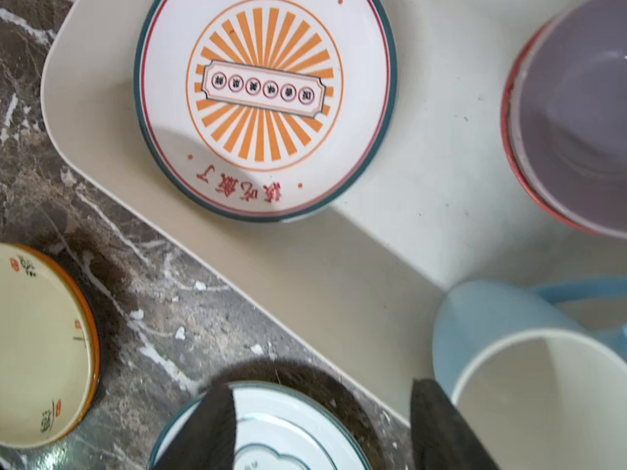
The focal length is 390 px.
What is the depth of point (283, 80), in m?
0.27
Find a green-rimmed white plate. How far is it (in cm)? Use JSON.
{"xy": [264, 71], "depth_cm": 26.8}
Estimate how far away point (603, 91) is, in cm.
21.8
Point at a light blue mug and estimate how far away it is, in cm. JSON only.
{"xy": [574, 429], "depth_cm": 19.7}
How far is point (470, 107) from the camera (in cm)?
26.5
